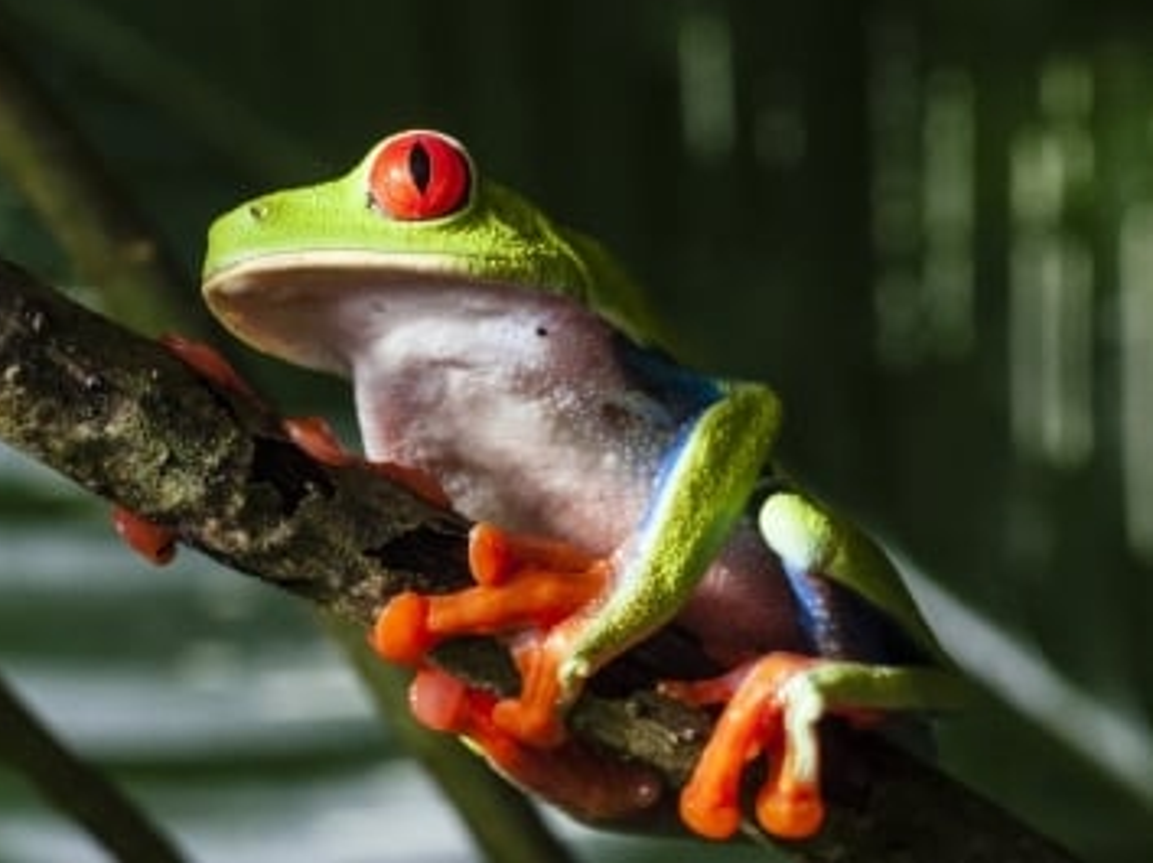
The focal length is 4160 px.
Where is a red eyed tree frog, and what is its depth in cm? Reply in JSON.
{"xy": [571, 483], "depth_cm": 21.7}
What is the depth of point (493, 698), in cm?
19.6
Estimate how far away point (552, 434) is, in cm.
21.6
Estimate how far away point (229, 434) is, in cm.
17.9
